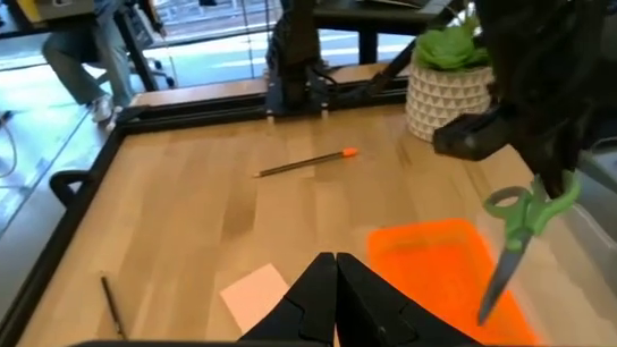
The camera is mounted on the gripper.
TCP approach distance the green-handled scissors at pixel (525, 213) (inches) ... 7.1
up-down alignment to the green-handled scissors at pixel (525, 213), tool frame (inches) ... down by 2.0
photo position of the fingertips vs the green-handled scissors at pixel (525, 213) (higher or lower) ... lower
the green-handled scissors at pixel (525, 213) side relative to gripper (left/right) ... right
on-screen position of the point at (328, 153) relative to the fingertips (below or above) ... above
